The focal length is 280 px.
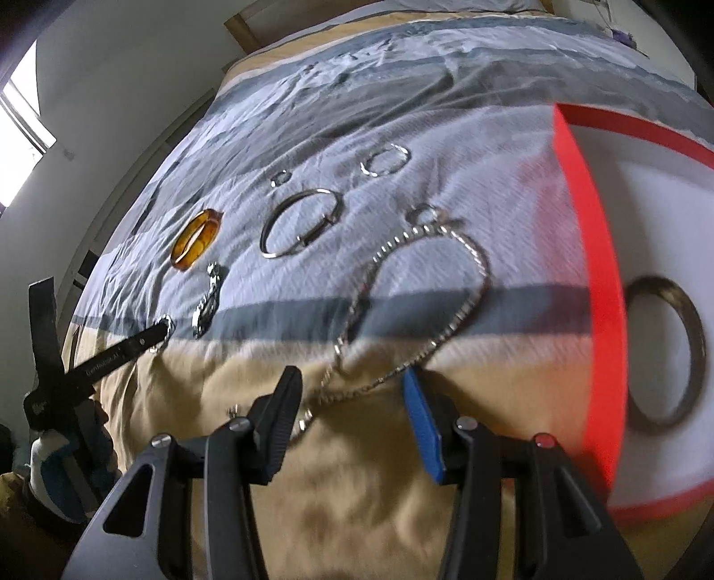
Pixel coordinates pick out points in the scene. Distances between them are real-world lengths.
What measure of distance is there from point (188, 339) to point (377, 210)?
17.5cm

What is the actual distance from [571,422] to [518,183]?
0.443ft

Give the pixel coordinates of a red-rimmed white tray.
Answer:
(594, 250)

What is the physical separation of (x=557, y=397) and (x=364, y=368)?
0.285ft

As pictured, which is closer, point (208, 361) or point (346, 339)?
point (346, 339)

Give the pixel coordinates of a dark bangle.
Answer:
[670,353]

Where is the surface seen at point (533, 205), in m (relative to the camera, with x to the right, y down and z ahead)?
(0.102, -0.054, 0.124)

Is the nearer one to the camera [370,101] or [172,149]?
[370,101]

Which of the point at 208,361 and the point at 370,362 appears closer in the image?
the point at 370,362

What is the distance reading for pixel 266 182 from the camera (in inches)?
9.65

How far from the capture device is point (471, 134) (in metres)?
0.170

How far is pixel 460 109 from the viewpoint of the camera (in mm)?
189

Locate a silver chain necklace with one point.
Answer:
[420,290]

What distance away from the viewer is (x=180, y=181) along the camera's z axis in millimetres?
420

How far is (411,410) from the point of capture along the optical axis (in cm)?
9.5

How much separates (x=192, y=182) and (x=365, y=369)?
0.443m

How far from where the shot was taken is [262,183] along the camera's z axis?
0.813ft

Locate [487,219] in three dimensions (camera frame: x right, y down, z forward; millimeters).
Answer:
(74, -45, 134)

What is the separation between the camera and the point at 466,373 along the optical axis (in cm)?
10.4

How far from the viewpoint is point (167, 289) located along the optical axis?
0.244 metres
